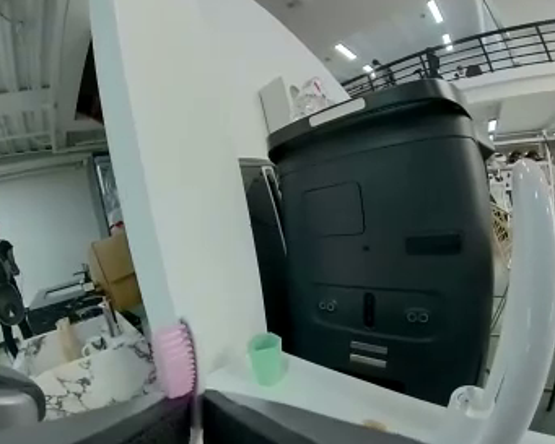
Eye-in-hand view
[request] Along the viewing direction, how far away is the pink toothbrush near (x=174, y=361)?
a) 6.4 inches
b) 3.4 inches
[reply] b
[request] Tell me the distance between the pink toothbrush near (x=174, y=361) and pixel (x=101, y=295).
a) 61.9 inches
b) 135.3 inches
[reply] a
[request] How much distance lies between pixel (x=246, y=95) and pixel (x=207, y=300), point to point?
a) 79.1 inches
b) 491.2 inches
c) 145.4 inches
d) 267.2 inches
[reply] a
